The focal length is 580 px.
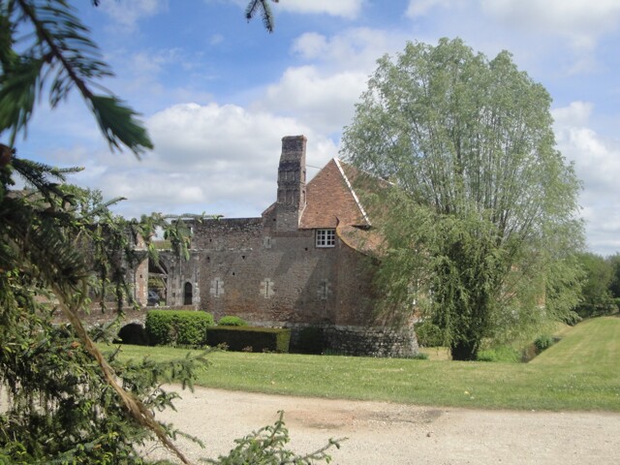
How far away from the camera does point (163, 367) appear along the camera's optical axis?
4.24 metres

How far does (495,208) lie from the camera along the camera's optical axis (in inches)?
723

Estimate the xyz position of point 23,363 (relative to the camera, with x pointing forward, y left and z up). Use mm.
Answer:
(3783, 1875, -860)

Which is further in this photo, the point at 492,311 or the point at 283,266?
the point at 283,266

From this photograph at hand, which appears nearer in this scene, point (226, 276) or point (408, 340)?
point (408, 340)

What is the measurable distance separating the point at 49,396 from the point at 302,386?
782 centimetres

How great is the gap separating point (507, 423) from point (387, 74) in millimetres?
13679

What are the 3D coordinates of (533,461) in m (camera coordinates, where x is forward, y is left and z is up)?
(6.59, -2.55, -2.61)

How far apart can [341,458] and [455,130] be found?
557 inches

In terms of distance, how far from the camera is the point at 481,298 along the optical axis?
1795cm

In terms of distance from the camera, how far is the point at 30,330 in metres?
4.06

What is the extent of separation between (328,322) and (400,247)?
22.7 feet

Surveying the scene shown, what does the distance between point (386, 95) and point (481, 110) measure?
316 centimetres

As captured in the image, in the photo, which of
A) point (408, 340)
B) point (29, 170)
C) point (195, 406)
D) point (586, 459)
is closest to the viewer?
point (29, 170)

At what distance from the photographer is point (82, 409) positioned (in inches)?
147

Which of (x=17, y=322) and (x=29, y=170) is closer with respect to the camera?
(x=29, y=170)

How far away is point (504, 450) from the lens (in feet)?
22.9

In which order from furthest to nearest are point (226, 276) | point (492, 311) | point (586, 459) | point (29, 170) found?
point (226, 276)
point (492, 311)
point (586, 459)
point (29, 170)

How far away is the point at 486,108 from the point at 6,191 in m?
18.1

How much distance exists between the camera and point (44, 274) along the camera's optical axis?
175cm

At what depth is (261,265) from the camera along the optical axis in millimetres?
25359

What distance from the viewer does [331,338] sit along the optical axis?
22875 mm

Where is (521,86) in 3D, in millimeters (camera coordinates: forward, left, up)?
(18312, -6709, 4621)
